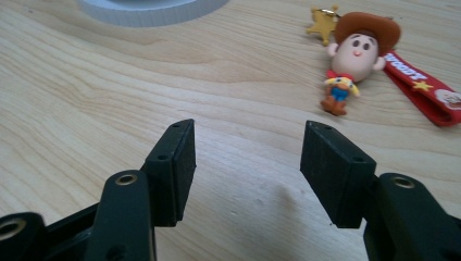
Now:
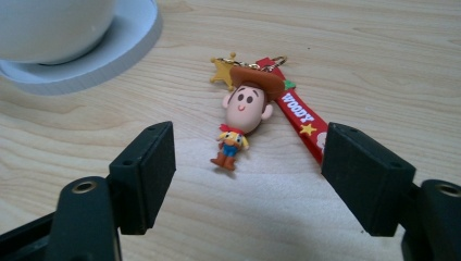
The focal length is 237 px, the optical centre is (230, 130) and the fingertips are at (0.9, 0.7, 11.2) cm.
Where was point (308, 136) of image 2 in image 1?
[423, 91]
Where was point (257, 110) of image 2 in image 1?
[371, 59]
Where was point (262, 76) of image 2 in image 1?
[386, 24]
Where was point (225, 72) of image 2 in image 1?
[324, 24]
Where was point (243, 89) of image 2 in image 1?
[357, 36]
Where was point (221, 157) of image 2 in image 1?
[331, 100]
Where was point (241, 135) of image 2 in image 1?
[352, 82]
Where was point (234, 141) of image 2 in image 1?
[347, 86]
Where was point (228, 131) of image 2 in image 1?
[338, 76]
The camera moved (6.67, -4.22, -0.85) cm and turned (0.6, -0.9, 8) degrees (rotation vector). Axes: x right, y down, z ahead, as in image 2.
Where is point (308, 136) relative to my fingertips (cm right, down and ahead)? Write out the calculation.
Match in image 1: (423, 91)
Lens distortion: small
With the camera's turn undone = (423, 91) rotated by (-0.6, 0.9, -8) degrees = (422, 66)
Shift in x = 422 - 308 = 114 px
Pixels from centre = 422 - 230 = 192 px
Depth = (focal length · move right - pixels from centre · move ahead) / shift = (237 · 6.67 - 192 · (-0.85)) / 114 = (1580.79 - (-163.2)) / 114 = 1743.99 / 114 = 15.3 cm
Right of the camera = (x - centre x) · depth / focal length = (308 - 230) · 15.3 / 237 = 5.0 cm
Down from the camera = (y - centre y) · depth / focal length = (136 - 130) · 15.3 / 237 = 0.4 cm
Offset = (right, down, depth) - fingertips = (5.0, 0.4, 15.3) - (0.9, 0.7, 11.2) = (4.1, -0.3, 4.1) cm
Between the fingers? no
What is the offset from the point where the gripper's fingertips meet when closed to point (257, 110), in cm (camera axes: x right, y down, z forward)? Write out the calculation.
Match in image 1: (371, 59)
Lens distortion: small
With the camera's turn undone = (371, 59) rotated by (-0.6, 0.9, -8) degrees = (364, 42)
Shift in x = 364 - 257 = 107 px
Pixels from centre = 364 - 230 = 134 px
Depth = (focal length · move right - pixels from centre · move ahead) / shift = (237 · 6.67 - 134 · (-0.85)) / 107 = (1580.79 - (-113.9)) / 107 = 1694.69 / 107 = 15.8 cm
Right of the camera = (x - centre x) · depth / focal length = (257 - 230) · 15.8 / 237 = 1.8 cm
Down from the camera = (y - centre y) · depth / focal length = (110 - 130) · 15.8 / 237 = -1.3 cm
Offset = (right, down, depth) - fingertips = (1.8, -1.3, 15.8) - (0.9, 0.7, 11.2) = (0.9, -2.0, 4.6) cm
Between the fingers? no
